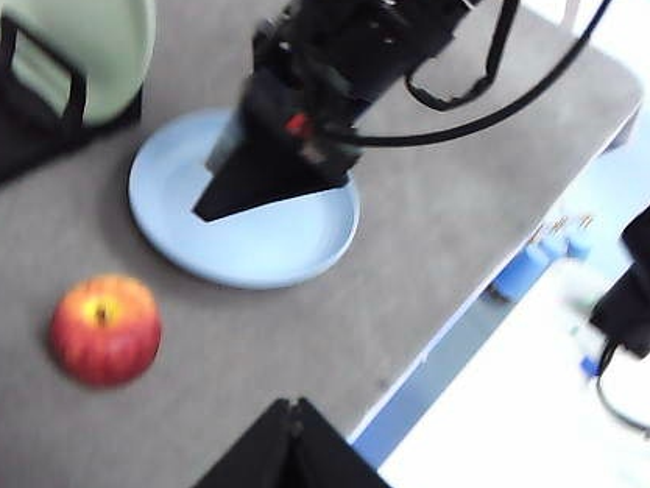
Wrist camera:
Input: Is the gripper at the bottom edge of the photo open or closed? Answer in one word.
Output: Closed
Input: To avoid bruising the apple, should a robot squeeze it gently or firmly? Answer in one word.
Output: Gently
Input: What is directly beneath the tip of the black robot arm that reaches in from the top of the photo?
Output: A light blue plate is beneath the tip of the robot arm.
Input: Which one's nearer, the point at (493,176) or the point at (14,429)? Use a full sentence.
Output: Between the point at (493,176) and the point at (14,429), the one that comes first in depth is the point at (14,429).
